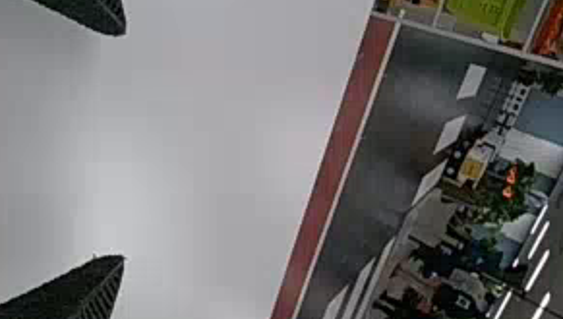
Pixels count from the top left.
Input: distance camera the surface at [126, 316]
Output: The depth is 346 millimeters.
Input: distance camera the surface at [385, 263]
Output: The depth is 6186 millimeters.
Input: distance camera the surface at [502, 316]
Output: The depth is 7756 millimeters.
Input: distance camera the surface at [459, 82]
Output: The depth is 5383 millimeters.
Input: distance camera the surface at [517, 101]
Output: The depth is 9070 millimeters.
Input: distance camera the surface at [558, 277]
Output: The depth is 6774 millimeters.
